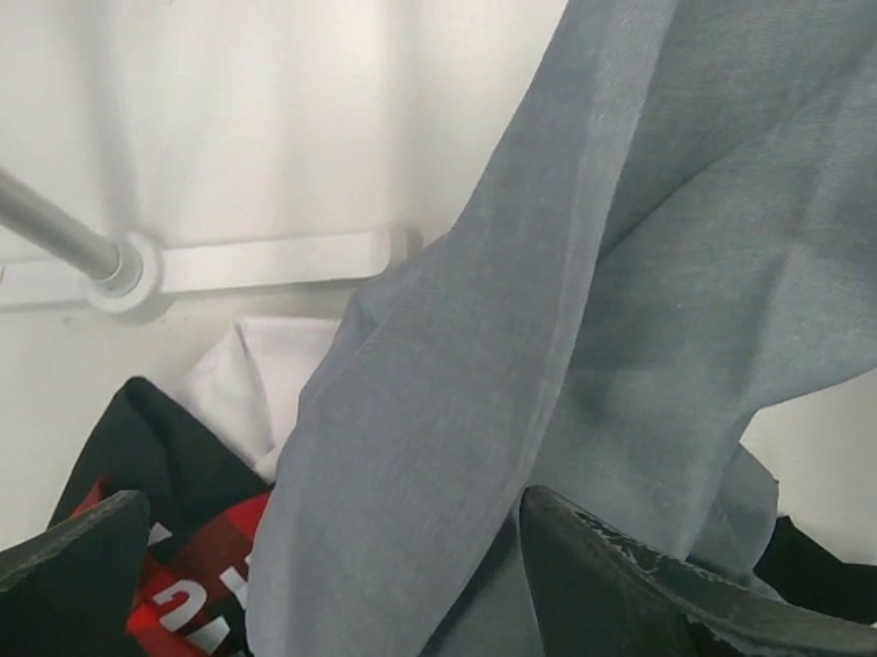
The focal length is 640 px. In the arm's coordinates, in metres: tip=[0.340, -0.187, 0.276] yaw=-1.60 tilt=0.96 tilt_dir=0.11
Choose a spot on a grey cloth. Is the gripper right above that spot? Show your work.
Grey cloth: pixel (709, 187)
Where the gripper would land: (428, 483)
Error right in the image ≈ 0.095 m
Error up in the image ≈ 0.082 m
Image right, in the arm's axes = (cos(yaw), sin(yaw)) = (cos(-1.60), sin(-1.60)) = (-0.029, -1.000)
Image up, in the arm's axes = (-sin(yaw), cos(yaw)) = (1.000, -0.029)
Move = error right × image right + error up × image up = 0.095 × (-0.029, -1.000) + 0.082 × (1.000, -0.029) = (0.079, -0.097) m
New position = tip + move = (0.340, -0.187) + (0.079, -0.097) = (0.419, -0.284) m
Length of the move = √(0.079² + (-0.097)²) = 0.125 m
Lined up (within 0.02 m)? 0.125 ≥ 0.02, so no
